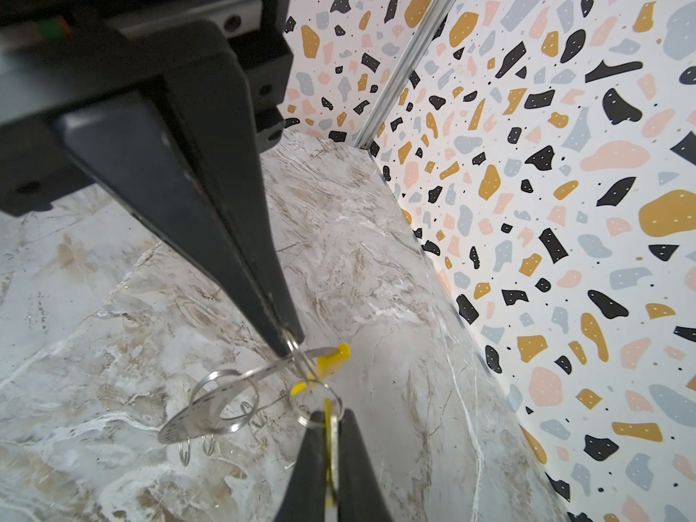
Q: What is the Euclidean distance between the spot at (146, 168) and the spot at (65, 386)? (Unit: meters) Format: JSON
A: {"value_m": 0.306}
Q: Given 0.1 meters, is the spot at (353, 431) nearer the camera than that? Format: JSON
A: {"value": true}
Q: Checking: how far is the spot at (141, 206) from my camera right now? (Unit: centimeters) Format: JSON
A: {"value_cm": 6.7}
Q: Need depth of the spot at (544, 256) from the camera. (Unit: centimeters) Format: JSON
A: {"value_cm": 52.3}
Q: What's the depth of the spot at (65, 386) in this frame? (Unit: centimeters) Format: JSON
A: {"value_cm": 25.1}
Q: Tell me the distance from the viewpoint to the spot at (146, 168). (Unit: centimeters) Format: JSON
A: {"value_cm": 6.7}
